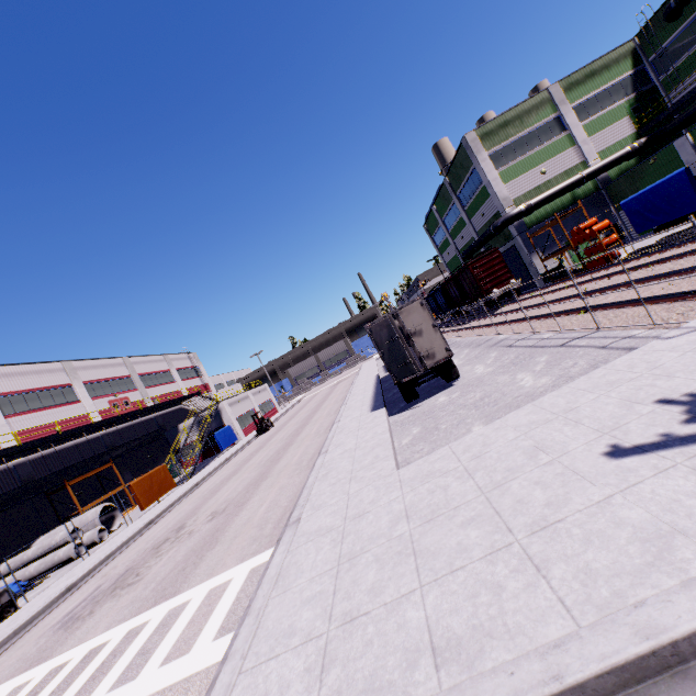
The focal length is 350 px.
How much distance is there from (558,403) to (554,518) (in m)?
3.46

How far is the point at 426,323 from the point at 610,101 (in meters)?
32.3

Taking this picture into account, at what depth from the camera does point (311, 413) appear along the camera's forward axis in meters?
31.2

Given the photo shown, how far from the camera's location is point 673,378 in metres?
5.64

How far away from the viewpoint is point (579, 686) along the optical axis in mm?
2488

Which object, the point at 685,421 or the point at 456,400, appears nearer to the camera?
the point at 685,421

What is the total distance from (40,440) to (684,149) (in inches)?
1854

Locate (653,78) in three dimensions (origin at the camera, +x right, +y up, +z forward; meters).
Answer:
(26.09, 22.96, 29.94)

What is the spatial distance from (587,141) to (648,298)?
28.8 m

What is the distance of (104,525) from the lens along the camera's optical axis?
24.0 m

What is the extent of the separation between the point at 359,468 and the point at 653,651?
724 cm

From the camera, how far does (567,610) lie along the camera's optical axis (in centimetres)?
300

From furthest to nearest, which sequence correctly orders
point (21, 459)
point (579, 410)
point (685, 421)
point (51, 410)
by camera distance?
point (51, 410)
point (21, 459)
point (579, 410)
point (685, 421)

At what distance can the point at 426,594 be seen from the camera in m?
3.98

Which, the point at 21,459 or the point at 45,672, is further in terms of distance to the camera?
the point at 21,459

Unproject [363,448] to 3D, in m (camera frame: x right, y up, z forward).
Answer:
(0.50, -3.14, 10.95)

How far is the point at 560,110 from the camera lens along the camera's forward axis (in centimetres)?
3038

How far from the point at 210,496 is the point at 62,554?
9998 millimetres

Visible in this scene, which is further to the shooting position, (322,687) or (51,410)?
(51,410)

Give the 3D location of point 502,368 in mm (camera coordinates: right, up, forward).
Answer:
(5930, -788, 13459)

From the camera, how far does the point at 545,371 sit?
10.1 meters

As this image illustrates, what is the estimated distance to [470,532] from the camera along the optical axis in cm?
460

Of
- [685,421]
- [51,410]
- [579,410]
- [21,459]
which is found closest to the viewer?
[685,421]
